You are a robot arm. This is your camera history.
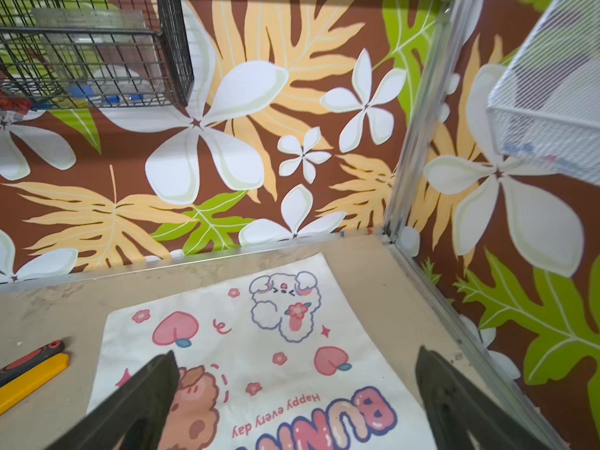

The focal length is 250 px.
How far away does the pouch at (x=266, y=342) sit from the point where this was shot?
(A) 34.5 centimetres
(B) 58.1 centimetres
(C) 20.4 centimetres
(A)
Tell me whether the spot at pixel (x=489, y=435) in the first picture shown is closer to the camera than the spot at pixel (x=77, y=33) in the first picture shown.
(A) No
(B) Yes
(B)
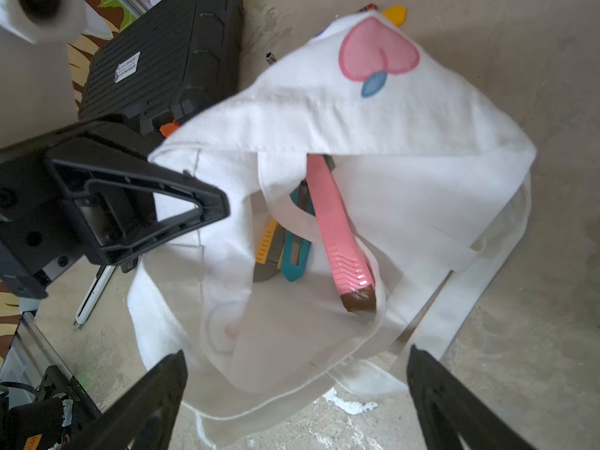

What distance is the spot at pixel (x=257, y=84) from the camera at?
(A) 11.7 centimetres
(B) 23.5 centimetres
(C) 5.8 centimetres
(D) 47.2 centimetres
(A)
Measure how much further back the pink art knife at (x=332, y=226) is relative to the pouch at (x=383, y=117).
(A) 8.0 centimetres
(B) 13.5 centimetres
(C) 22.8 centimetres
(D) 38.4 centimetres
(B)
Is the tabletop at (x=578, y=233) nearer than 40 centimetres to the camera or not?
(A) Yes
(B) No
(A)
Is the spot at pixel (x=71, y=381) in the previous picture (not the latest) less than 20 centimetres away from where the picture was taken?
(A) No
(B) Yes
(A)
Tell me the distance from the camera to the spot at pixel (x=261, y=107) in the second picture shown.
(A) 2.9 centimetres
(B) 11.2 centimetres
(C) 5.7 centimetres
(B)
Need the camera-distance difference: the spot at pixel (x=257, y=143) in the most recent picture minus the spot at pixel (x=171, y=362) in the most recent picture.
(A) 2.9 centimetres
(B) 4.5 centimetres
(A)
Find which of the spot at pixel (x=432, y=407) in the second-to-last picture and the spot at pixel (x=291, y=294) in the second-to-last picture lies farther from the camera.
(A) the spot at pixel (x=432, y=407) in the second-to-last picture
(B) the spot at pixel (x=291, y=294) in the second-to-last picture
(B)
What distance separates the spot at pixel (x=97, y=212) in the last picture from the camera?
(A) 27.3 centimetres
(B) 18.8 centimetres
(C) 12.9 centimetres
(C)
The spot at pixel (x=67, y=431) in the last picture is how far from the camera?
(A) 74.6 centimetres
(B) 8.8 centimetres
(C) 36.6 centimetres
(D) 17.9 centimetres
(C)
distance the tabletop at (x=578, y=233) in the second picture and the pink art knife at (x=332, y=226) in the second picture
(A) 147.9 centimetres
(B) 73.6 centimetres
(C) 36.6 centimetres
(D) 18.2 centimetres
(D)
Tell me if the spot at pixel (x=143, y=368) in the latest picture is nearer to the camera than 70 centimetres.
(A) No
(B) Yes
(B)
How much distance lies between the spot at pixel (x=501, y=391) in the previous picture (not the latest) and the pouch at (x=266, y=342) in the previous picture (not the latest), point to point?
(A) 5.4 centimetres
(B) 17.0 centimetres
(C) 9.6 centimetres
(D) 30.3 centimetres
(D)
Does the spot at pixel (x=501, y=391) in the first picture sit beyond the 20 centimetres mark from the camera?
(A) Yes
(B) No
(A)
